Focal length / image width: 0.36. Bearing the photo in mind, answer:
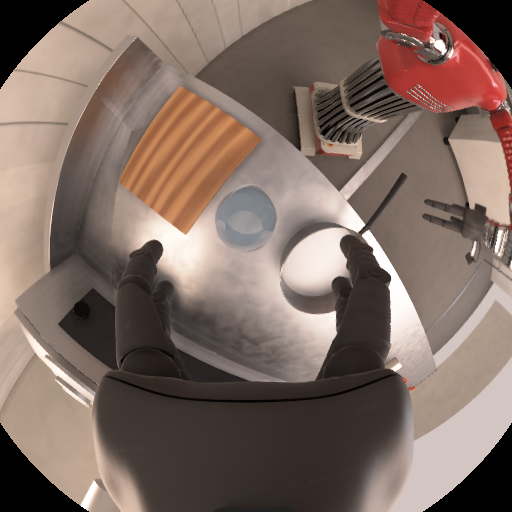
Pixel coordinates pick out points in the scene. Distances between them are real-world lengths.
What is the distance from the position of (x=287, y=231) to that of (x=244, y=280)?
0.218 m

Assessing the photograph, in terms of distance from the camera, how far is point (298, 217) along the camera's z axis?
0.525 metres

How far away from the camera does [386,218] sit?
1.390 m

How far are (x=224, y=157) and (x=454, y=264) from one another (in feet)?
10.978

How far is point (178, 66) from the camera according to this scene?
669 millimetres

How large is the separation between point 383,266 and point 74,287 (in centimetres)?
123.6

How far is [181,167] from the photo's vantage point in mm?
438

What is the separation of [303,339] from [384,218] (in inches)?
53.90

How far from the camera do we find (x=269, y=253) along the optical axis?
1.883 feet

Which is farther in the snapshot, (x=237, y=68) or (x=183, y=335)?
(x=237, y=68)

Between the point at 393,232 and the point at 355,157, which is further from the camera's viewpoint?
the point at 393,232

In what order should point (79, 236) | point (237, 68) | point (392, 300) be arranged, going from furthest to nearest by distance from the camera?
1. point (237, 68)
2. point (392, 300)
3. point (79, 236)

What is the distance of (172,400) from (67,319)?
76.5cm

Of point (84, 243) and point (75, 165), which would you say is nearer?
point (75, 165)

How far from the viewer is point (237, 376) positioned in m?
0.762

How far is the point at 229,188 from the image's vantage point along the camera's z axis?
48.9 centimetres

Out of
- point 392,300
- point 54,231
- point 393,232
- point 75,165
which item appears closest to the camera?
point 75,165

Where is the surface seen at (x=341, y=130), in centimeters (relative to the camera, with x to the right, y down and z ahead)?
(49.5, -72.6, 81.2)

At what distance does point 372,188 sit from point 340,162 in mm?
376

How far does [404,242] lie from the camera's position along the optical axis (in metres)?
1.488

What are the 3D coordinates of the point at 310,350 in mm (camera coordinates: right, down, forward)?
(268, 464, 796)

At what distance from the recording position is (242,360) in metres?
0.825

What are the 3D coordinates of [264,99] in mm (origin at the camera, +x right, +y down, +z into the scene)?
(62, -1151, 1010)
